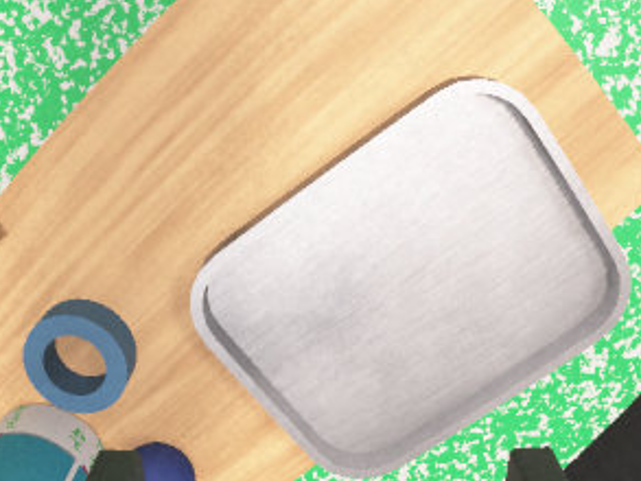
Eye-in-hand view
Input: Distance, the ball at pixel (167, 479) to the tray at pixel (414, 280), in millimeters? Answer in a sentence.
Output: The estimated distance from the tray at pixel (414, 280) to the ball at pixel (167, 479) is 149 millimeters.
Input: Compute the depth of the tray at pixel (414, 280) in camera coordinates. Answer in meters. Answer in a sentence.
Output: Looking through the camera, the tray at pixel (414, 280) is about 0.322 meters away.
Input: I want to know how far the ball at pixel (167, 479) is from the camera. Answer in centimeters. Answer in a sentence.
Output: Relative to the camera, the ball at pixel (167, 479) sits at a depth of 32.3 centimeters.
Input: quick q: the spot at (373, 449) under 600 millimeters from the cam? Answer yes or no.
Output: yes
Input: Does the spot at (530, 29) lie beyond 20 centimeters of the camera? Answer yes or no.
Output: yes
